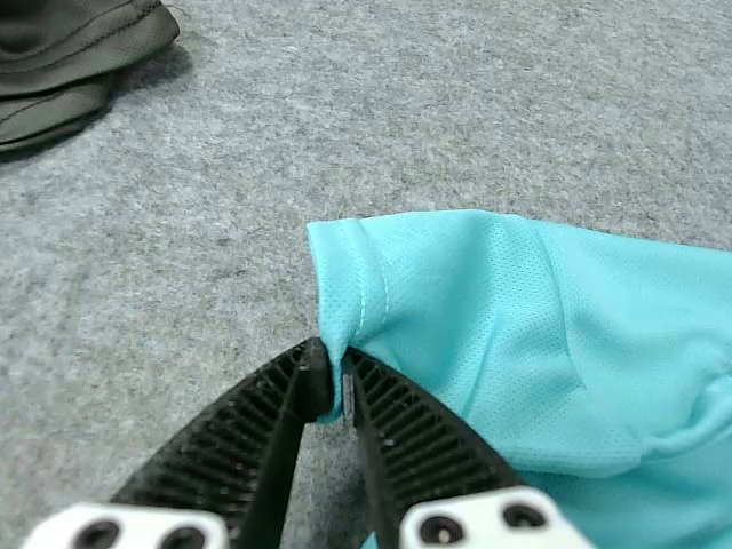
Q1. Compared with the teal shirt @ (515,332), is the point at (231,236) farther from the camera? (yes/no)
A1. yes

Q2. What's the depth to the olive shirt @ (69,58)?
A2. 21.0 centimeters

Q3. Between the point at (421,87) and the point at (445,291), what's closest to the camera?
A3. the point at (445,291)

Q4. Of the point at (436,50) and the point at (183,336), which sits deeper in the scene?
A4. the point at (436,50)

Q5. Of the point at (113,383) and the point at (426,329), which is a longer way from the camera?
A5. the point at (113,383)

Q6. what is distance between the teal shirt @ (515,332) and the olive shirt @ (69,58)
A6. 20.0 centimeters

